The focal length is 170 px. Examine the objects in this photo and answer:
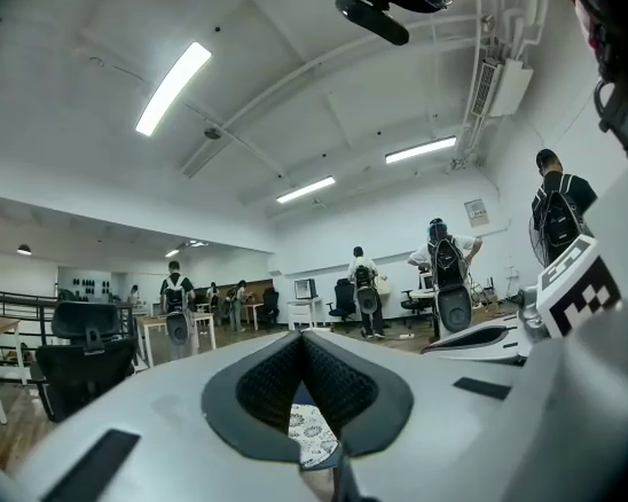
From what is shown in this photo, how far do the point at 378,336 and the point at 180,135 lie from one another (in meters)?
4.505

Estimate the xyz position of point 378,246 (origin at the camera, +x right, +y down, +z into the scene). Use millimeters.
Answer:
(1415, -84, 3695)

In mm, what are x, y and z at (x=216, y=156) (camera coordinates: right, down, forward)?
(-1632, -1614, 2415)

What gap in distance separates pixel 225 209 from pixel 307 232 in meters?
2.080

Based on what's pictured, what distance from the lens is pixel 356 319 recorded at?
3.780 meters

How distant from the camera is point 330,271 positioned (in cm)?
421.6

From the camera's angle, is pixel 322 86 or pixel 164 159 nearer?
pixel 322 86

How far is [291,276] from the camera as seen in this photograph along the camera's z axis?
455.7 cm

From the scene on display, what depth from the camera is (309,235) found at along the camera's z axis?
438.4 centimetres

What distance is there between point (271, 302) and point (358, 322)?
7.364 ft

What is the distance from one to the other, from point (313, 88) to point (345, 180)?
2161 millimetres

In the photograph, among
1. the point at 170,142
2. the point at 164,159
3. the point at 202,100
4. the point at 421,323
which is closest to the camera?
the point at 202,100

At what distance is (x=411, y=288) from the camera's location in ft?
11.117

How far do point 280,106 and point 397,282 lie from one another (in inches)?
148.03

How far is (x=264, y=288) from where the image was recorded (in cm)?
490.6

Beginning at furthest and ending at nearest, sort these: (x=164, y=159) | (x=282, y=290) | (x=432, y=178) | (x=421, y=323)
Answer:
(x=282, y=290), (x=432, y=178), (x=421, y=323), (x=164, y=159)

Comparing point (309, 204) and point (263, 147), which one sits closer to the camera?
point (263, 147)

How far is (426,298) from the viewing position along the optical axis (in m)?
2.833

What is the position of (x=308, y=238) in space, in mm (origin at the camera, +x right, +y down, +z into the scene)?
(-128, -308, 4394)

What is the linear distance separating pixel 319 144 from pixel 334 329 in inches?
144.03

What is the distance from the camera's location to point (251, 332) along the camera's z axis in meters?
3.872

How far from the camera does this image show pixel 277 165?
9.561ft

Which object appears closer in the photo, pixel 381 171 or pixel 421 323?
pixel 421 323
